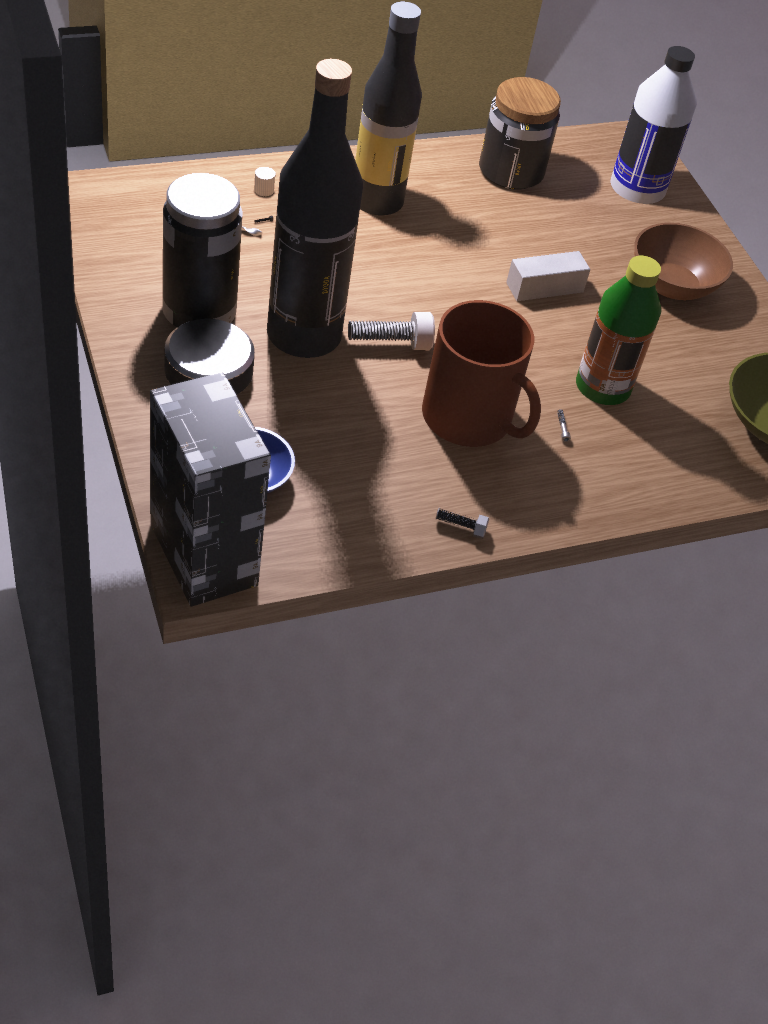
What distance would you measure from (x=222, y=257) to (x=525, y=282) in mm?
333

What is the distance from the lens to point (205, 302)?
1345 millimetres

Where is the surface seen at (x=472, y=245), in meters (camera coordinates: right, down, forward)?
(0.097, -0.291, 1.525)

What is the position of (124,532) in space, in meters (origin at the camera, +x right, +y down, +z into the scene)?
(-0.400, 0.032, 2.152)

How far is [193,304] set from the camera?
1.346 meters

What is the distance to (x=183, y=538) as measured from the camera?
1128 millimetres

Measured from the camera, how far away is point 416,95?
56.62 inches

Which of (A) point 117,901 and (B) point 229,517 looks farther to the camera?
(A) point 117,901

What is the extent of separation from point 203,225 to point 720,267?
581 millimetres

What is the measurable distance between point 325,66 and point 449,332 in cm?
27.4

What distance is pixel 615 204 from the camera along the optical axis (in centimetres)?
160.5

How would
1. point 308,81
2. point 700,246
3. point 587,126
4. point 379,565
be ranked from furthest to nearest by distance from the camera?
point 308,81 > point 587,126 > point 700,246 > point 379,565

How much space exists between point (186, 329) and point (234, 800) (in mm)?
789

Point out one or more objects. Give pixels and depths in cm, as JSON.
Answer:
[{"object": "box", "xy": [207, 487], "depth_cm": 106.0}, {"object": "block", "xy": [548, 275], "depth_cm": 145.8}]

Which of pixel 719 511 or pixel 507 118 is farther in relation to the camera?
pixel 507 118

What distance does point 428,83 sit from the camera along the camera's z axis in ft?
9.250

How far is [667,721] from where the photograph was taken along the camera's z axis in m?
2.056

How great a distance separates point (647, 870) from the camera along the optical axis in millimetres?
1897
